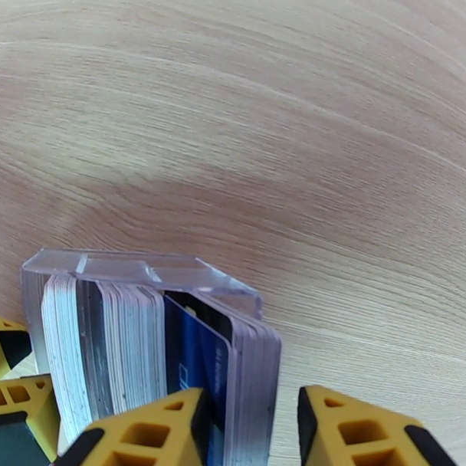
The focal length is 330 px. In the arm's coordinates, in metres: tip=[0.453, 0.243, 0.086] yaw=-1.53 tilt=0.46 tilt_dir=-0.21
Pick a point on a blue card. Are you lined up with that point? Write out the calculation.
Blue card: at (198, 360)
Going straight down, the gripper lands at: (257, 401)
Gap right in the image ≈ -0.018 m
Gap up in the image ≈ 0.012 m
Image right, in the arm's axes = (cos(yaw), sin(yaw)) = (cos(-1.53), sin(-1.53)) = (0.041, -0.999)
Image up, in the arm's axes = (-sin(yaw), cos(yaw)) = (0.999, 0.041)
Move = gap right · image right + gap up · image up = -0.018 · (0.041, -0.999) + 0.012 · (0.999, 0.041) = (0.011, 0.018) m
New position = tip + move = (0.453, 0.243) + (0.011, 0.018) = (0.464, 0.261) m
Distance to move = √(0.011² + 0.018²) = 0.021 m
Lined up (within 0.02 m)? 0.021 ≥ 0.02, so no
